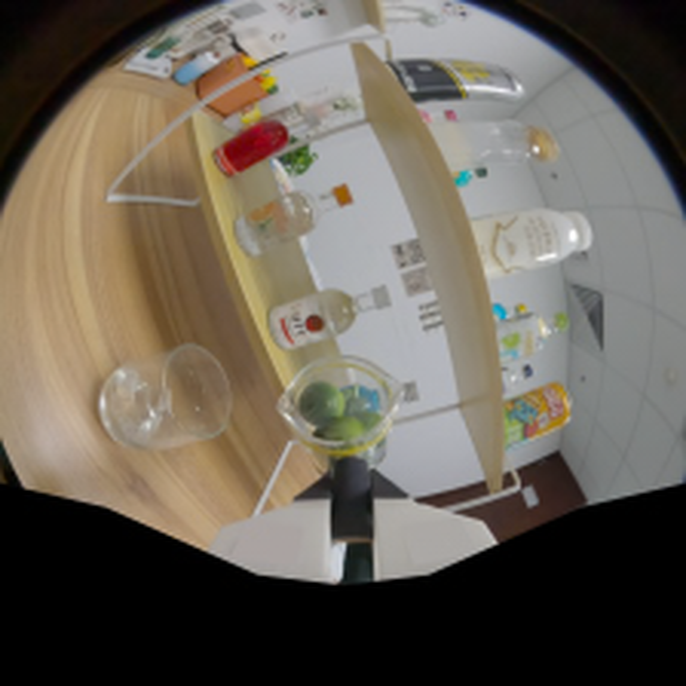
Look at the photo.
the shelf @ (249, 277) z distance from camera:
203 mm
point (173, 173) → the shelf @ (249, 277) length:
334 mm
viewer distance to point (280, 127):
166 mm
point (448, 353)–point (280, 127) distance:
2126 mm
